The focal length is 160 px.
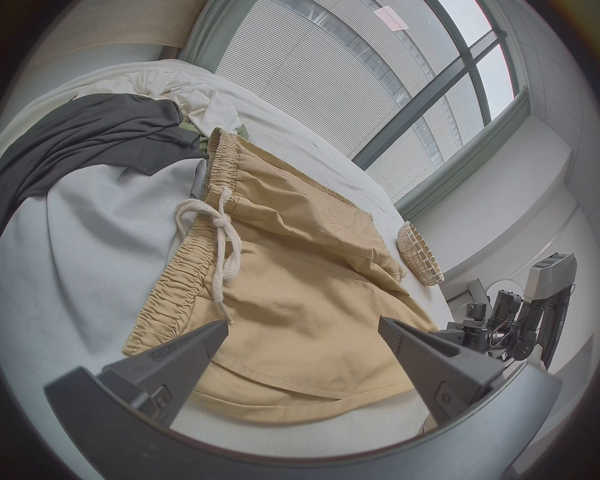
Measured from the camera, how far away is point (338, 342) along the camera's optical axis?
0.549 feet

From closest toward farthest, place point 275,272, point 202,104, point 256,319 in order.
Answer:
point 256,319 < point 275,272 < point 202,104

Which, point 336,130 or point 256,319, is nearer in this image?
point 256,319

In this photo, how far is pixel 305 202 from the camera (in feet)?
0.602

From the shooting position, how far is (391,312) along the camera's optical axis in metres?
0.224

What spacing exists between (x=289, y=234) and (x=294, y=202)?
37mm

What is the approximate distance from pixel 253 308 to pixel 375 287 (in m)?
0.198

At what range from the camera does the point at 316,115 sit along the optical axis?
1.008 meters

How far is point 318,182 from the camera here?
1.323 feet

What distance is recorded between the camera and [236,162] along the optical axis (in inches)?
6.86

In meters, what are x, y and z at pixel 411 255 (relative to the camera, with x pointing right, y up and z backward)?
(0.367, -0.050, -0.467)

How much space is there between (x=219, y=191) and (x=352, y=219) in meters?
0.330

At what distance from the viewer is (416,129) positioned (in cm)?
104.4

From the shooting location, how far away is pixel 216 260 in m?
0.127

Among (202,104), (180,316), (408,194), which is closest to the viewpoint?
(180,316)

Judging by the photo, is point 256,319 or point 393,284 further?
point 393,284

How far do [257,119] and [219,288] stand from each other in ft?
1.684

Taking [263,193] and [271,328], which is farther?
[263,193]

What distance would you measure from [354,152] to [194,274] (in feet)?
5.088

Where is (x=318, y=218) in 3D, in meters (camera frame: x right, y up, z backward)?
(0.022, 0.025, -0.185)

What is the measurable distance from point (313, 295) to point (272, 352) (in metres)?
0.083

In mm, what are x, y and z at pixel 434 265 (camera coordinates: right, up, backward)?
(574, -108, -559)

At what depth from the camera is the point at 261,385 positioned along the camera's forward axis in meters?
0.094
